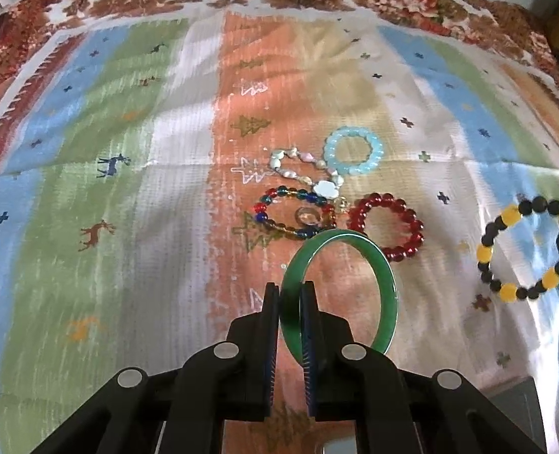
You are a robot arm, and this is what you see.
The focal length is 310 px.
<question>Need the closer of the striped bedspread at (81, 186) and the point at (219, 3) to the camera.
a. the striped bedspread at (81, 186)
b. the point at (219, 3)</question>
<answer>a</answer>
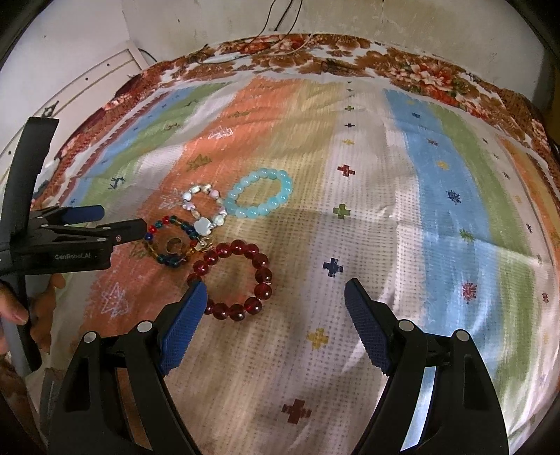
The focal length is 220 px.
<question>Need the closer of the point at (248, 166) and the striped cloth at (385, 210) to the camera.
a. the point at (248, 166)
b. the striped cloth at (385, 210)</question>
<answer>b</answer>
